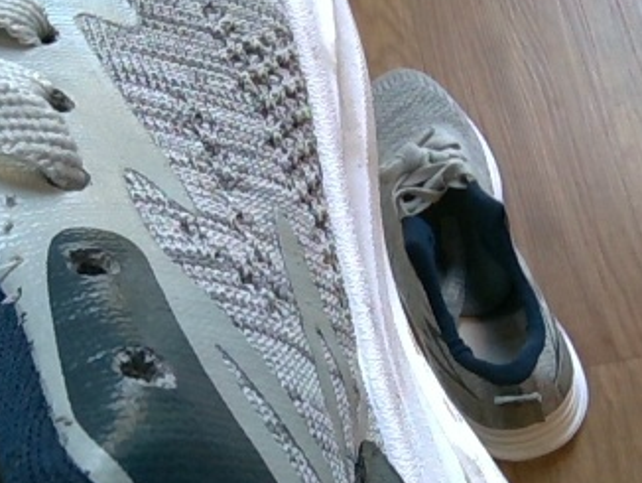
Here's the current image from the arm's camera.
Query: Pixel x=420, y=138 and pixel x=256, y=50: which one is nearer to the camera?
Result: pixel x=256, y=50
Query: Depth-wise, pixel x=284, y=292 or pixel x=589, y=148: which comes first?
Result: pixel x=284, y=292
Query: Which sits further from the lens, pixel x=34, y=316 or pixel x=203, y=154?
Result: pixel x=203, y=154
